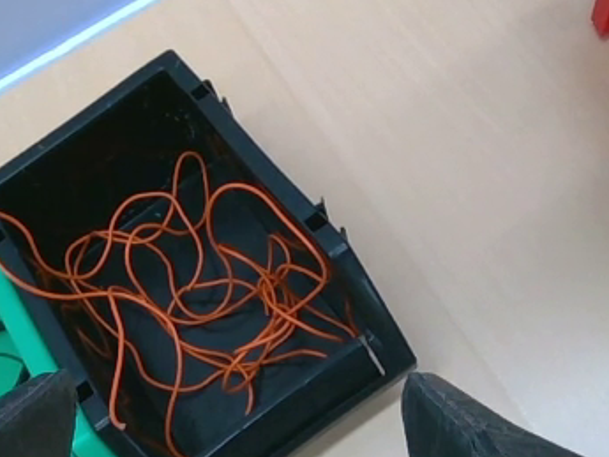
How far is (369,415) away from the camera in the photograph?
30.9 centimetres

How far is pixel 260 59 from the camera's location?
0.423 meters

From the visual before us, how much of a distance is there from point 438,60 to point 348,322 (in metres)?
0.166

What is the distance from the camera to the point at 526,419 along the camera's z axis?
29.6 cm

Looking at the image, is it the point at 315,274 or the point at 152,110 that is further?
the point at 152,110

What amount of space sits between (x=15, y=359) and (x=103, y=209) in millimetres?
92

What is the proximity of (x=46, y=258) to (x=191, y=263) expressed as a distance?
73 mm

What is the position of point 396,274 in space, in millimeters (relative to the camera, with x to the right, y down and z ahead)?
(45, 23, 340)

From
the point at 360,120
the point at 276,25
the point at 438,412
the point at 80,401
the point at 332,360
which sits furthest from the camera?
the point at 276,25

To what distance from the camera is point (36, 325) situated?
27.6 cm

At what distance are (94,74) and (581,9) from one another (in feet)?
0.941

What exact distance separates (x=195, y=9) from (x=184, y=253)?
0.583ft

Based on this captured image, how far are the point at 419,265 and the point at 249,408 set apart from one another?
0.107 m

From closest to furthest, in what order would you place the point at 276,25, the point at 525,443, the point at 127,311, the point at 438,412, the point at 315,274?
the point at 525,443
the point at 438,412
the point at 315,274
the point at 127,311
the point at 276,25

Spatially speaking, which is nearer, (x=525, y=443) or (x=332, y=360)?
(x=525, y=443)

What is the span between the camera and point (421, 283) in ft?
1.101

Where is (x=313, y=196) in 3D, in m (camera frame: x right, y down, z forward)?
(0.004, -0.016, 0.370)

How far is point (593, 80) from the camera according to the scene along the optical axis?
1.219 feet

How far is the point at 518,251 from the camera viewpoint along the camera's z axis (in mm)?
335

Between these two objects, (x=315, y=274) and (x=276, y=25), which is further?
(x=276, y=25)

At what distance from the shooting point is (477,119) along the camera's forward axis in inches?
14.73

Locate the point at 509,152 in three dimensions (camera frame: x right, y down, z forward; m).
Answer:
(0.103, -0.037, 0.361)

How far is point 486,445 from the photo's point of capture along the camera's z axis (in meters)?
0.097
